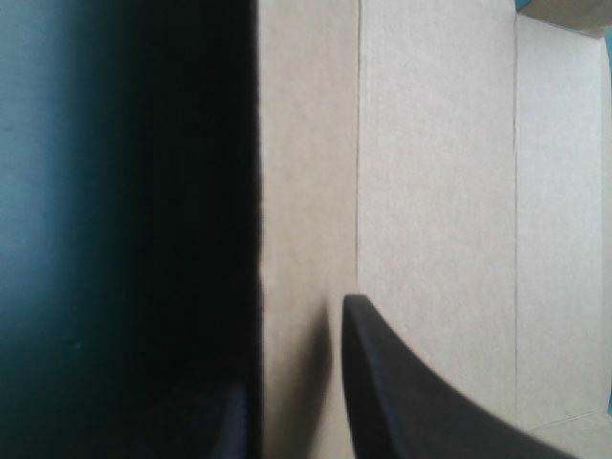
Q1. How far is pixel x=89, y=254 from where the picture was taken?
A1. about 0.097 m

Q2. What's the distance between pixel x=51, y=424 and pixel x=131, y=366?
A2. about 0.018 m

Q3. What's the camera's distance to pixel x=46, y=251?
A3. about 0.091 m

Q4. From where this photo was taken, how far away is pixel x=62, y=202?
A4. about 0.093 m

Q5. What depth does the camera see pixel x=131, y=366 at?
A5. about 0.103 m

